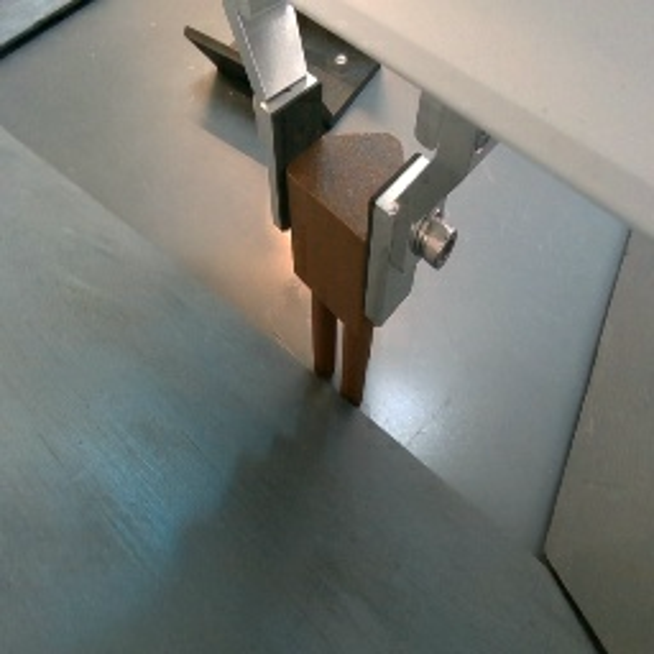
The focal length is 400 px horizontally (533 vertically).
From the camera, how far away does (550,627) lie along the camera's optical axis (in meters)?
0.14

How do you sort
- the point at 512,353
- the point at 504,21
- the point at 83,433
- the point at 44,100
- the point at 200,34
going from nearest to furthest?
1. the point at 504,21
2. the point at 83,433
3. the point at 512,353
4. the point at 200,34
5. the point at 44,100

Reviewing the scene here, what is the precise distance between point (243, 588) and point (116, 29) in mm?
420

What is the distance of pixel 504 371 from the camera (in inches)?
8.47

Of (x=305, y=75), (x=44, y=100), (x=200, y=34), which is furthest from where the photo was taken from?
(x=44, y=100)

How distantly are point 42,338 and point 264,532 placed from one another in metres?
0.09

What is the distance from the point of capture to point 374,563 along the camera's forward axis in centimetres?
12.0

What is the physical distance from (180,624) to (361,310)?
0.09 meters

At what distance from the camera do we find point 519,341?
0.733ft

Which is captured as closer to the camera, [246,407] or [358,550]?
[358,550]

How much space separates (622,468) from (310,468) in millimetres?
133

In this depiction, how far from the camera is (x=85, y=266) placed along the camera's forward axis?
0.595 ft

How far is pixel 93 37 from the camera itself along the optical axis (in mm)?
371

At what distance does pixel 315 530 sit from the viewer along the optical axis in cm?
12.0

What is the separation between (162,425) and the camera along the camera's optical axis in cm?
12.5

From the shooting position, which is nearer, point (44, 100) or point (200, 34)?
point (200, 34)

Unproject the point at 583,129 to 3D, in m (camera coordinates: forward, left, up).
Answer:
(0.060, -0.040, 0.023)

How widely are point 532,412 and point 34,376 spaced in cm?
21.5

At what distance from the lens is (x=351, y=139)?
0.14 meters

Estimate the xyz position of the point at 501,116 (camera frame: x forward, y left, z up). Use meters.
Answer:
(0.068, -0.031, 0.027)

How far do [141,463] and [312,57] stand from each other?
0.30m

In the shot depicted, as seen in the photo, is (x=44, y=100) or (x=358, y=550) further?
(x=44, y=100)

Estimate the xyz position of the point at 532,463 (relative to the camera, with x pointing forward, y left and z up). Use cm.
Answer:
(19.4, -10.4, -5.0)
